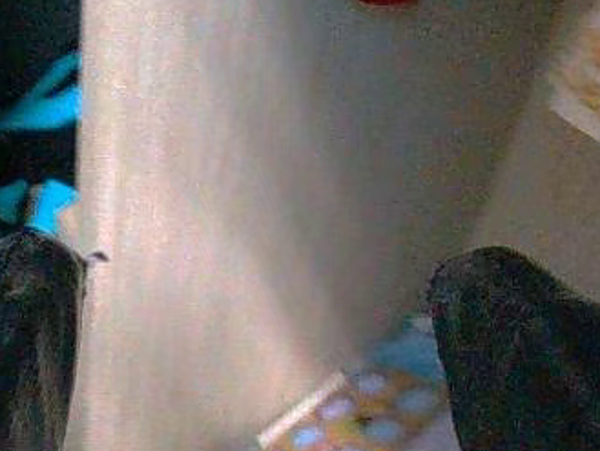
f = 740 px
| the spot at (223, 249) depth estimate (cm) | 50.7 |
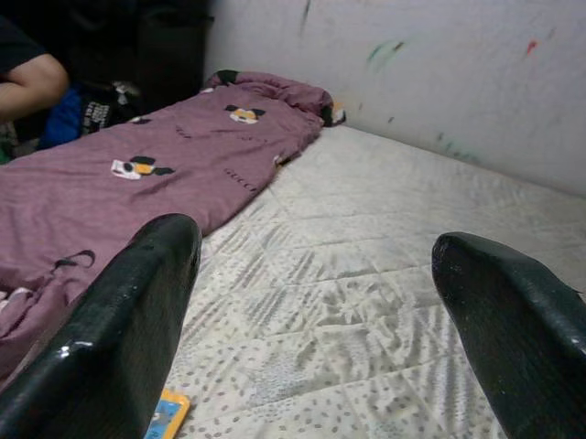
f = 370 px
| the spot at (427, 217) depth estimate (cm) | 88.9 |
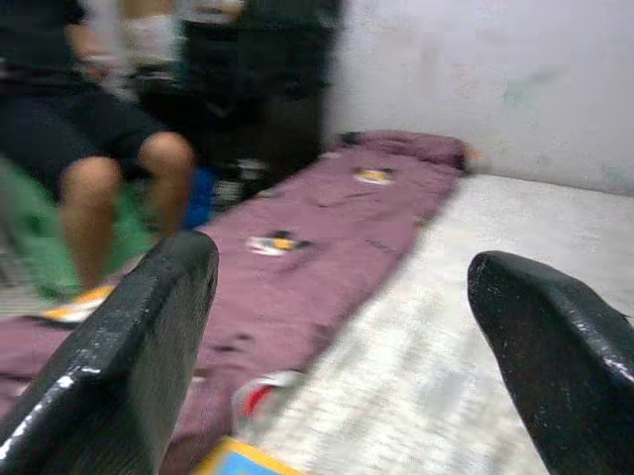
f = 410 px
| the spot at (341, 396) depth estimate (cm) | 53.3 |
